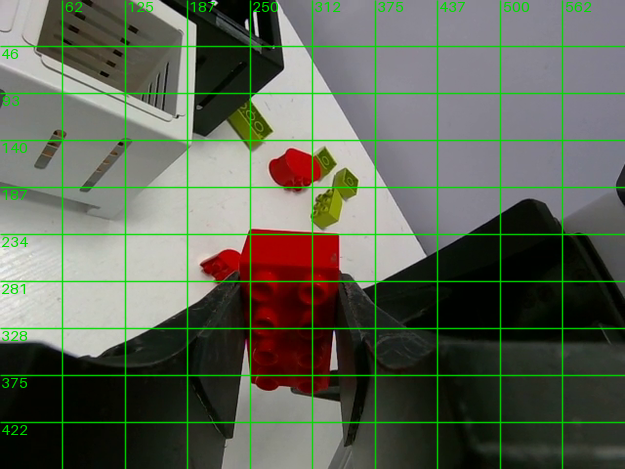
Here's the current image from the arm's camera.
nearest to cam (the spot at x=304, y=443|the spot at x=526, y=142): the spot at x=304, y=443
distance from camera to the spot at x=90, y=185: 26.6cm
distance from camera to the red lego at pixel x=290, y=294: 12.6cm
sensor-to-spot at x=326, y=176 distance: 56.9cm
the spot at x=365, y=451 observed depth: 7.7cm
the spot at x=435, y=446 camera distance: 4.1cm
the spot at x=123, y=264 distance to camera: 31.3cm
